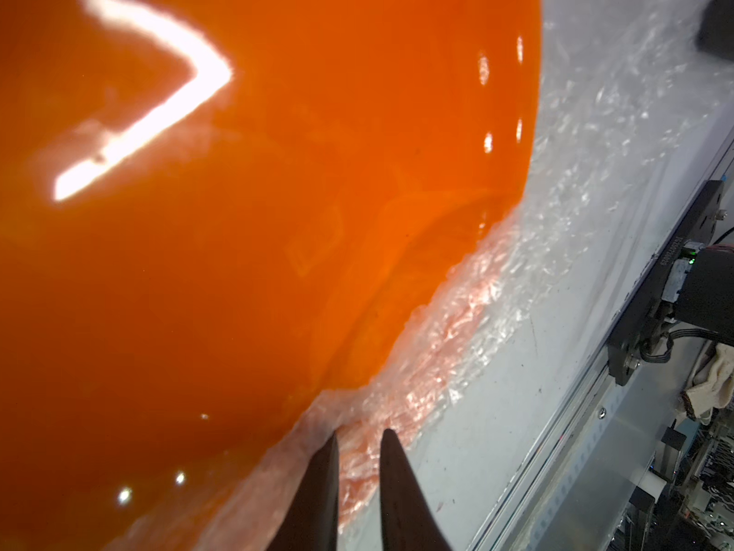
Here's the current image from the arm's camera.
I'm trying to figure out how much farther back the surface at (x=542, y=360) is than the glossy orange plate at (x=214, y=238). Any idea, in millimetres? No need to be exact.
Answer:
I'd say 125 millimeters.
